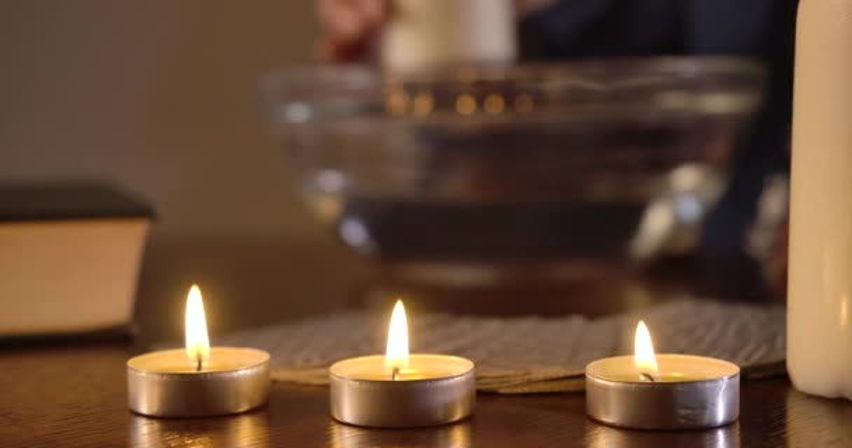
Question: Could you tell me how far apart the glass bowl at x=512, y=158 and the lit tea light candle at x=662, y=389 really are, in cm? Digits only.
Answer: 39.5

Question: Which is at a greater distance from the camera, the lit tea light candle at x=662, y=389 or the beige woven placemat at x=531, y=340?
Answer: beige woven placemat

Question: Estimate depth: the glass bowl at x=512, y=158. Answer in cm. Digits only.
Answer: 88.7

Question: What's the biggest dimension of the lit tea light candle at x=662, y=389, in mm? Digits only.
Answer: 39

